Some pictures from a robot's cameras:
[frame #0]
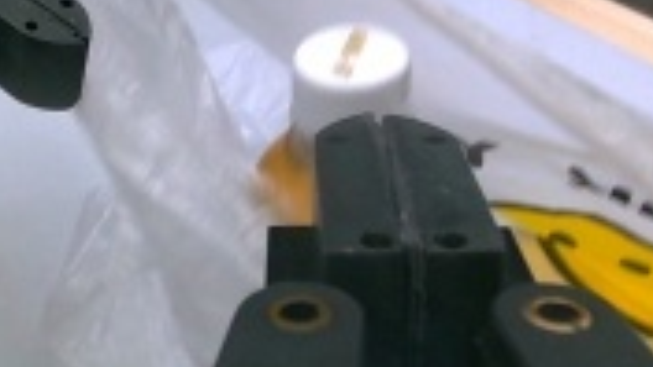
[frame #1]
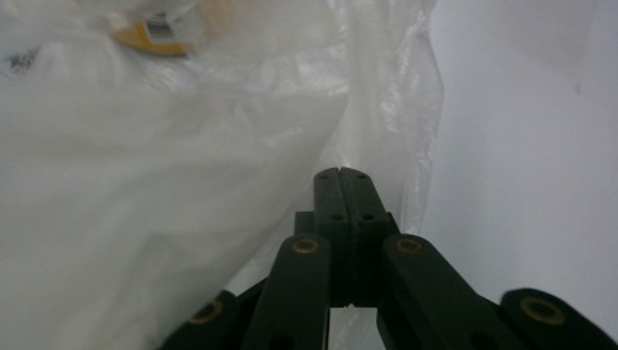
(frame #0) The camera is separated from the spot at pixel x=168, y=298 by 14.2 inches.
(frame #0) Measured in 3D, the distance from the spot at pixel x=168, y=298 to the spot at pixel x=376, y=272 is 11.5 inches.
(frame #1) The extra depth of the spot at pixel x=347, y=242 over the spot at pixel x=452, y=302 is 0.9 inches.
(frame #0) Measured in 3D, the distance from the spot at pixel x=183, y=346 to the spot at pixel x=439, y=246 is 10.9 inches.
